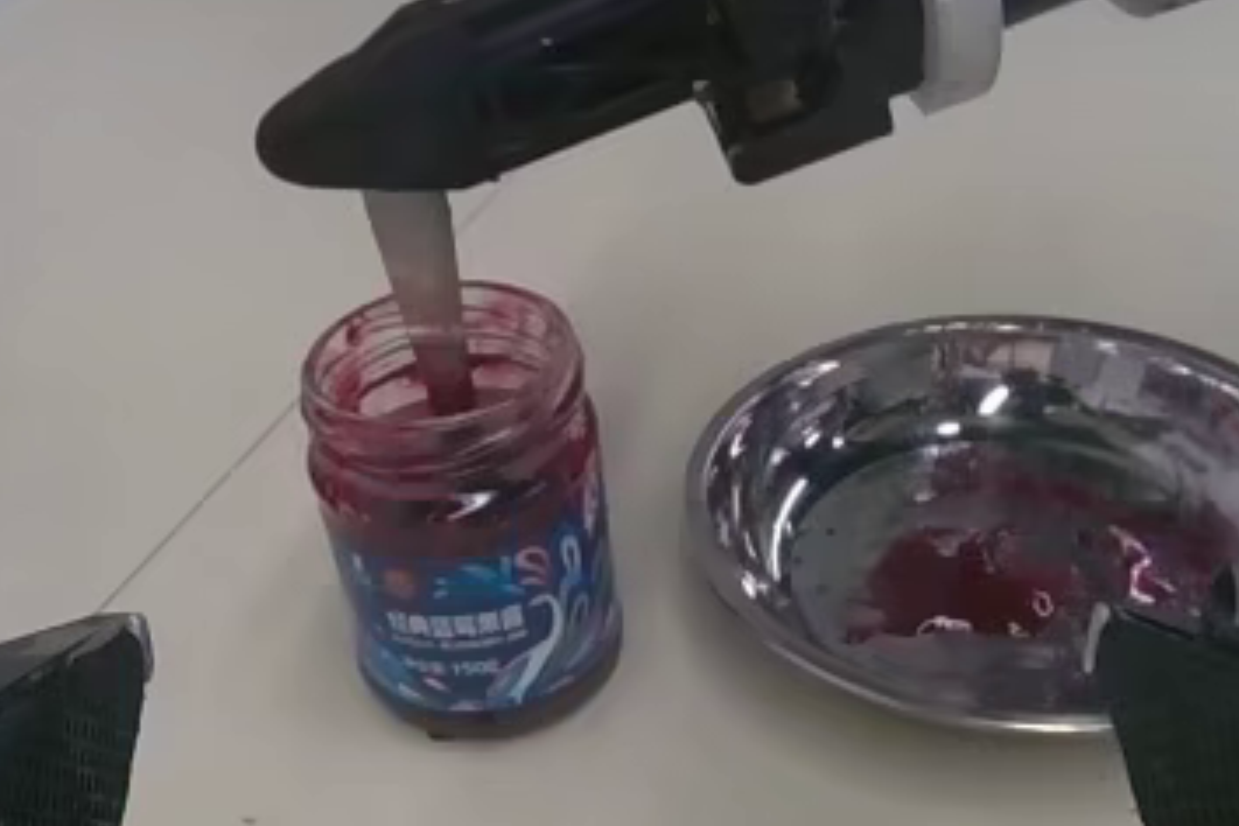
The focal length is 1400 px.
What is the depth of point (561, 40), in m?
0.22
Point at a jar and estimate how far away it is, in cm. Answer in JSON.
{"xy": [467, 537], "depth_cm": 25.7}
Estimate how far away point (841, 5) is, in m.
0.21
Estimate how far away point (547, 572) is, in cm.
26.8
